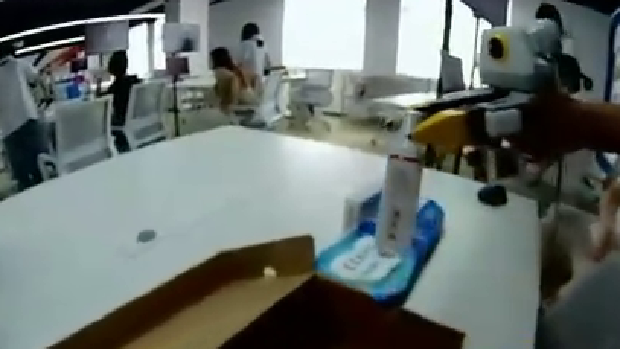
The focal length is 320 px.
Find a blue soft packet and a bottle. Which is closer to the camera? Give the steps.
Blue soft packet: pixel (352, 259), depth: about 42.3 cm
Bottle: pixel (404, 171), depth: about 25.2 cm
Depths: 25.2 < 42.3
Closer to the camera: bottle
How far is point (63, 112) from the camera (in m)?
1.51
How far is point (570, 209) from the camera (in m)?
1.08
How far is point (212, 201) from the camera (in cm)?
64.8
